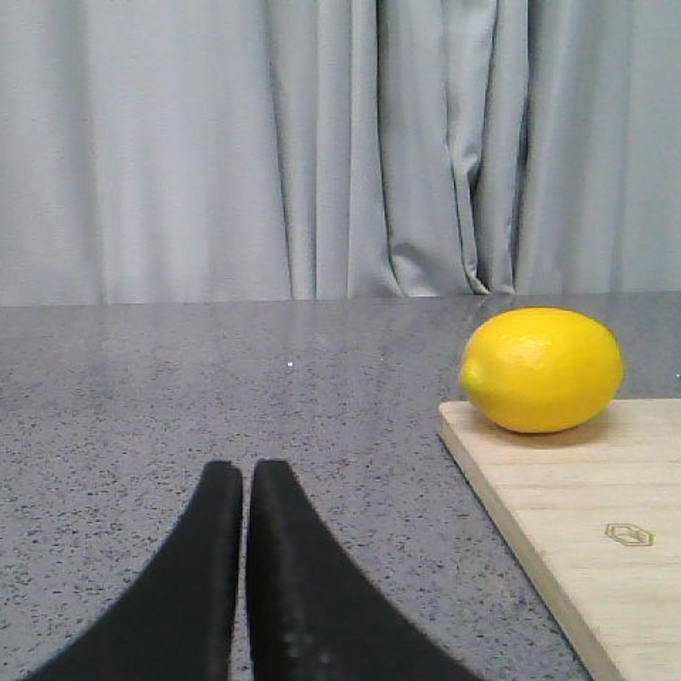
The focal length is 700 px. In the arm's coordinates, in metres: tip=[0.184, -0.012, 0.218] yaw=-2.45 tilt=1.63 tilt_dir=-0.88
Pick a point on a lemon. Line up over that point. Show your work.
Lemon: pixel (542, 369)
Spot straight below the gripper: below the picture
Gap right in the picture ≈ 0.146 m
Gap up in the picture ≈ 0.215 m
Picture right, in the arm's axes = (cos(yaw), sin(yaw)) = (cos(-2.45), sin(-2.45)) = (-0.770, -0.638)
Picture up, in the arm's axes = (-sin(yaw), cos(yaw)) = (0.638, -0.770)
Move = gap right × picture right + gap up × picture up = 0.146 × (-0.770, -0.638) + 0.215 × (0.638, -0.770) = (0.025, -0.259) m
Goal = tip + move = (0.184, -0.012) + (0.025, -0.259) = (0.209, -0.271) m
Length of the move = √(0.025² + (-0.259)²) = 0.260 m
Lined up already (within 0.02 m)? 0.260 ≥ 0.02, so no
